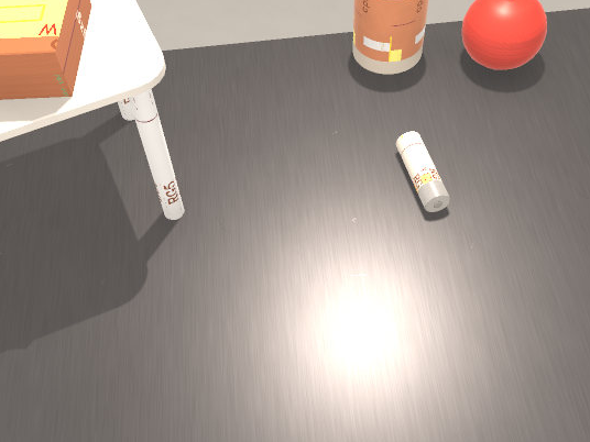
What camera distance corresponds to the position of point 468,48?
673 mm

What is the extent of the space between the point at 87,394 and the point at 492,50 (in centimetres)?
43.4

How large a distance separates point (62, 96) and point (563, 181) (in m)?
0.39

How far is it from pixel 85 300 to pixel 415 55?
36.4 cm

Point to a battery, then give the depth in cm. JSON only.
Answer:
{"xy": [423, 172], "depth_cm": 59.9}

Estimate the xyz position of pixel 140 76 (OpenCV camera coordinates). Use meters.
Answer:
(-0.100, -0.093, 0.483)

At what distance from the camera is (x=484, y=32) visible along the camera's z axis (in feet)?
2.13

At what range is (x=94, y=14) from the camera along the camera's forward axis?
1.710ft

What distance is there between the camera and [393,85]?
68.6 centimetres

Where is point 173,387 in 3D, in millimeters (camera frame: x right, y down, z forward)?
(-85, 117, 521)

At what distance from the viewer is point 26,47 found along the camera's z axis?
17.58 inches

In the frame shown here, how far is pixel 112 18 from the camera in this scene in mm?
518

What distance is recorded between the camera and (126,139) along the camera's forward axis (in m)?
0.66

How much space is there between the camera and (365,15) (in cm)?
65.3

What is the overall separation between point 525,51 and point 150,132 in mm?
335
